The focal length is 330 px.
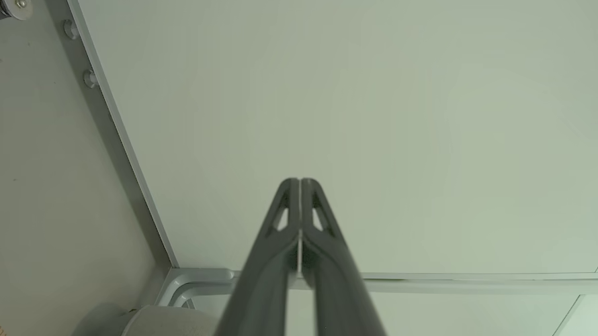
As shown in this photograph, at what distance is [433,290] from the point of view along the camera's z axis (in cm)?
86.6

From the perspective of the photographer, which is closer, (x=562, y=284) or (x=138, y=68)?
(x=138, y=68)

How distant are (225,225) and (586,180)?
2.581 ft

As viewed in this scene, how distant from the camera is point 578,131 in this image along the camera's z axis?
597 millimetres

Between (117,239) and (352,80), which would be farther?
(117,239)

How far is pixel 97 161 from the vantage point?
0.71 m

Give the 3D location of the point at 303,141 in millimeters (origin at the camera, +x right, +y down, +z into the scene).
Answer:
(10, -55, 674)

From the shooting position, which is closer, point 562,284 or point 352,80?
point 352,80

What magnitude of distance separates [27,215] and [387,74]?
67.0 centimetres

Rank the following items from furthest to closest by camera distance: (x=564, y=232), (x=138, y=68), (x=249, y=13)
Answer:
1. (x=564, y=232)
2. (x=138, y=68)
3. (x=249, y=13)

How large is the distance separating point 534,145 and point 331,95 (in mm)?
395

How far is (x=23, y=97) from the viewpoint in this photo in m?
0.53

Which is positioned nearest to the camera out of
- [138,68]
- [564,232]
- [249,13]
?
[249,13]

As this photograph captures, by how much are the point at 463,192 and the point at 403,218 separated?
0.459ft

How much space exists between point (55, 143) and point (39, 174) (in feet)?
0.22

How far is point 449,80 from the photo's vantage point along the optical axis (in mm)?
575

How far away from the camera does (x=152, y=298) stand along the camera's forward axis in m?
0.92

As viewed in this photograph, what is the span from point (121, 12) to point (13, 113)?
249mm

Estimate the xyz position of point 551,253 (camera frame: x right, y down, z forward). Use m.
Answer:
(0.604, 0.205, 0.777)

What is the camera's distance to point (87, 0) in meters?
0.55

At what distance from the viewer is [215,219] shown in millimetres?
809

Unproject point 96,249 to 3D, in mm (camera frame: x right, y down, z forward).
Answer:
(-446, 181, 701)

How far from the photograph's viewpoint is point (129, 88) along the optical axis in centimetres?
63.5
